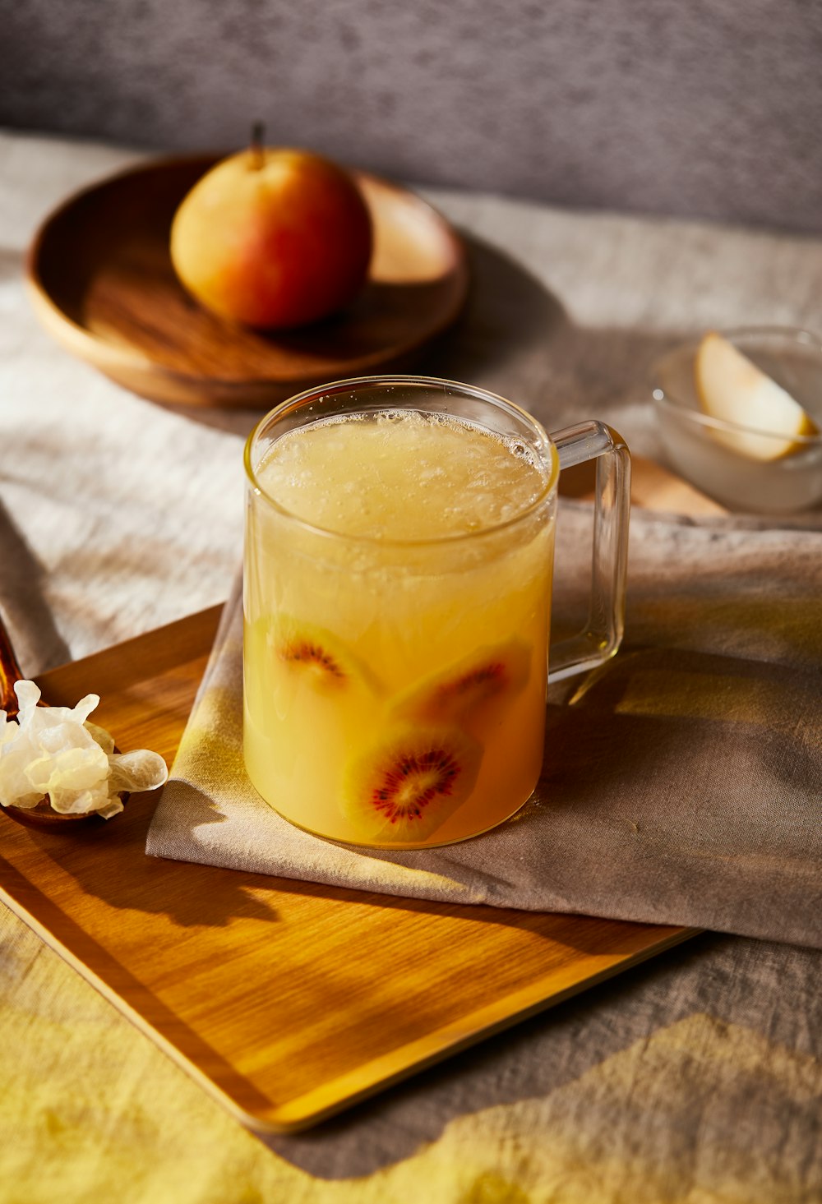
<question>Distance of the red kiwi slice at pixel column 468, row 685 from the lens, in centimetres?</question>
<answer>53.5</answer>
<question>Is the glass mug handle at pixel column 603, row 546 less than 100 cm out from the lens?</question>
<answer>Yep.</answer>
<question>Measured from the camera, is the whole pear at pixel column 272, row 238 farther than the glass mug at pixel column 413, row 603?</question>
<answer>Yep.</answer>
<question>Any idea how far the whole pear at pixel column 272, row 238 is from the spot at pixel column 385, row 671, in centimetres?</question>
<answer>28.8</answer>
